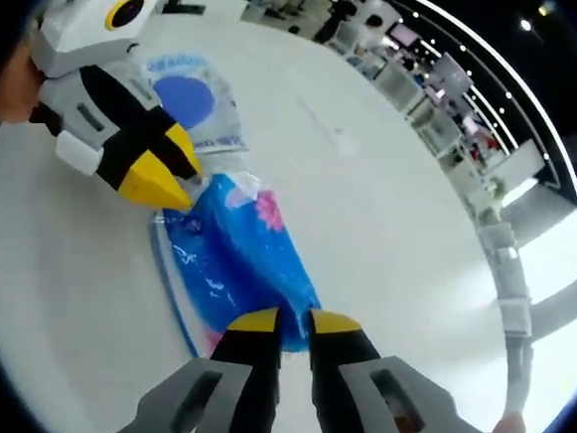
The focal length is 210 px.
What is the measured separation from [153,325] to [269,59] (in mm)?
523

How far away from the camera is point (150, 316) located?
4.22 inches

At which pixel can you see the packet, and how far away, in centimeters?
[234, 257], 12.9 centimeters

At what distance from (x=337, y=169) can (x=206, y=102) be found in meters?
0.187

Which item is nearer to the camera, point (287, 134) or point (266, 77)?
point (287, 134)

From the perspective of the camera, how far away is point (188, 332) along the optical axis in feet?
0.359

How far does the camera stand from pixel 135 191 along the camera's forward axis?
9.7 centimetres

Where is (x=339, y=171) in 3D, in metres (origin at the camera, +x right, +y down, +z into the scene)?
(0.068, -0.061, 0.273)

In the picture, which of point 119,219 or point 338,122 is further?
point 338,122

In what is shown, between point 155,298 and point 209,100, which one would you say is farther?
point 209,100

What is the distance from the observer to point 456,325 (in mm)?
252

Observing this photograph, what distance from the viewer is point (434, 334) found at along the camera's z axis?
0.216 m

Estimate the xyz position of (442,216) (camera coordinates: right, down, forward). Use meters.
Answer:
(0.362, 0.000, 0.402)

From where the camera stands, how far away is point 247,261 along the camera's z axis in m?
0.127

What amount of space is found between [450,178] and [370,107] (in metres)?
2.433

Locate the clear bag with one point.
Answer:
(188, 101)

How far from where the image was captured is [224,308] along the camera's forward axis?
0.124 meters

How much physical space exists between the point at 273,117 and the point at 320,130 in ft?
0.258

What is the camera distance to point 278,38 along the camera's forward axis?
0.555 m
